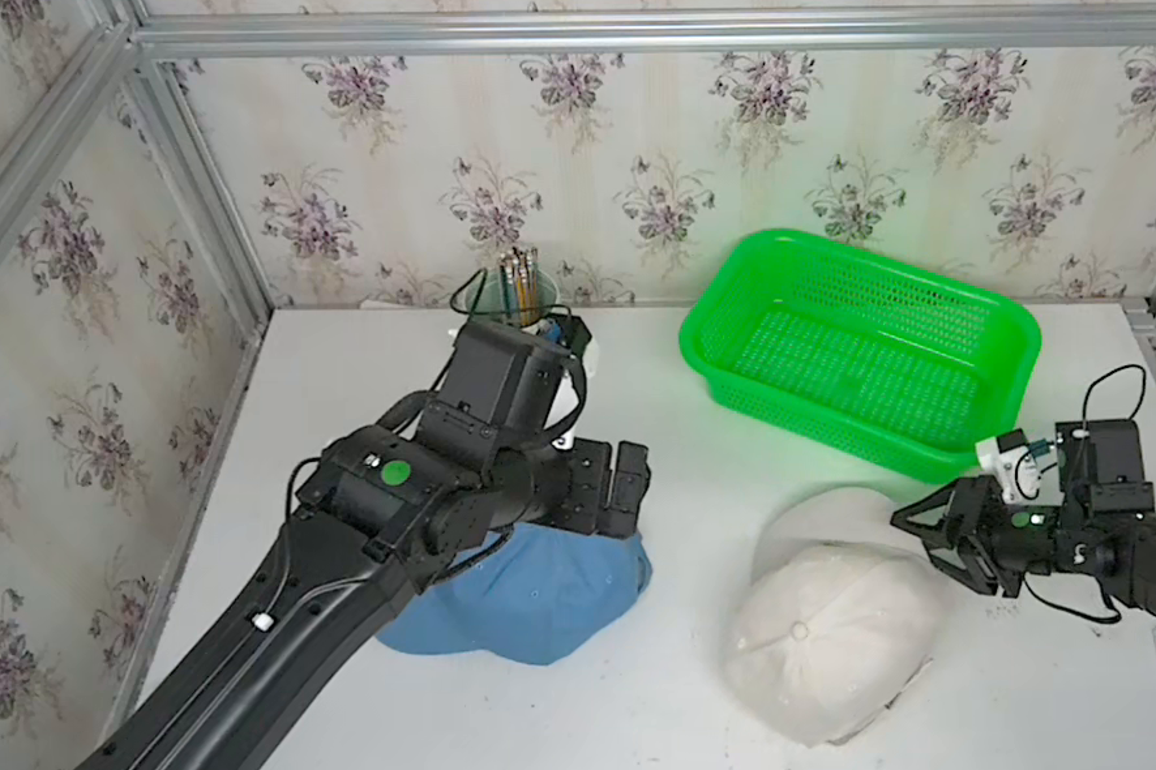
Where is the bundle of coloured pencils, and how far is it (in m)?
(519, 269), 1.022 m
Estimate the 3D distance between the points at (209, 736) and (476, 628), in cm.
47.5
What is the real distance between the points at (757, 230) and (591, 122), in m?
0.24
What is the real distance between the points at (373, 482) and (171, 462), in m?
0.71
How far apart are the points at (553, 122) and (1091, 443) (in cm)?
67.0
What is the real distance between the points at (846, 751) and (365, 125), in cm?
83.2
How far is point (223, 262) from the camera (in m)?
1.16
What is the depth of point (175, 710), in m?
0.42
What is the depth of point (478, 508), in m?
0.52
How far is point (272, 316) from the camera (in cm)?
121.4
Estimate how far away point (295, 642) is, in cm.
44.5
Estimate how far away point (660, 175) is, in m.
1.14
